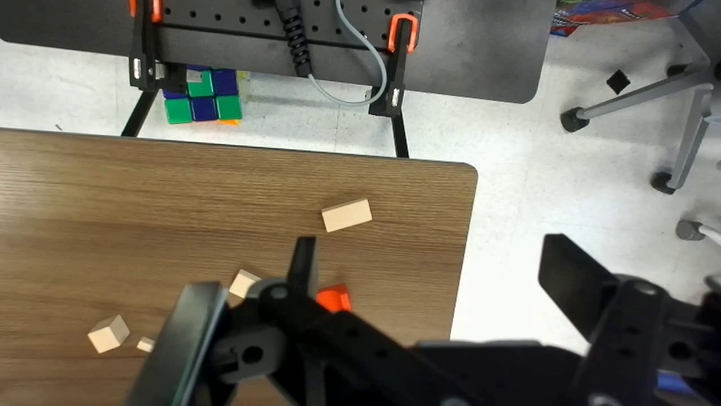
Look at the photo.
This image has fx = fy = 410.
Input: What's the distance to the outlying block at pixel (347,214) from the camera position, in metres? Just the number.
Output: 0.53
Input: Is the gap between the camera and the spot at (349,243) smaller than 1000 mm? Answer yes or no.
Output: Yes
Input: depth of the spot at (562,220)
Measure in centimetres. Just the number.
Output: 141
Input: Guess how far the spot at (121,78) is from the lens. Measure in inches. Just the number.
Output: 48
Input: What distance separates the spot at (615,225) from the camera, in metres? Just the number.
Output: 1.44
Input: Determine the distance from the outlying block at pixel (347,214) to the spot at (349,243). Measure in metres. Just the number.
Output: 0.04
